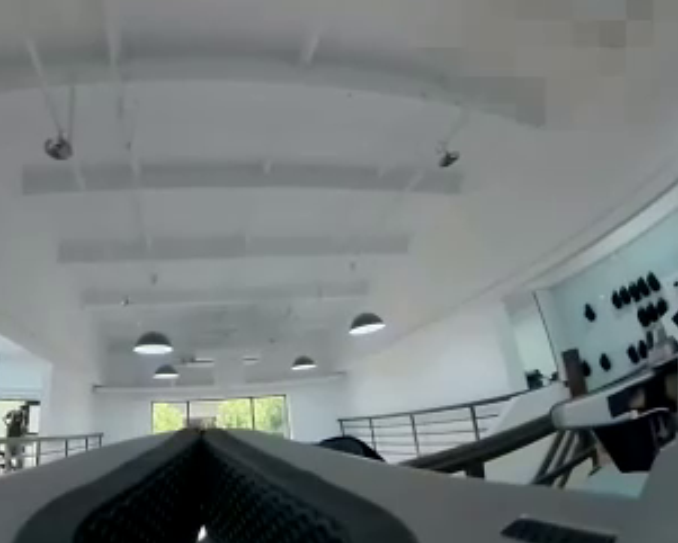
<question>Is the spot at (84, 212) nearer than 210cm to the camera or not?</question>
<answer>No.</answer>
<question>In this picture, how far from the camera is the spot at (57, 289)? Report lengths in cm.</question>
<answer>358.5cm.</answer>
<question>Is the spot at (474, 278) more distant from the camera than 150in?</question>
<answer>Yes.</answer>
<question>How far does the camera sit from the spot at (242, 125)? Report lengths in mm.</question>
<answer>Its depth is about 2986mm.</answer>
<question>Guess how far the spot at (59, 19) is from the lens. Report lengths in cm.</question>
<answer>It's roughly 137.8cm from the lens.</answer>
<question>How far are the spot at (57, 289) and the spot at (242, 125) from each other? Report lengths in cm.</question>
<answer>Best guess: 346.6cm.</answer>
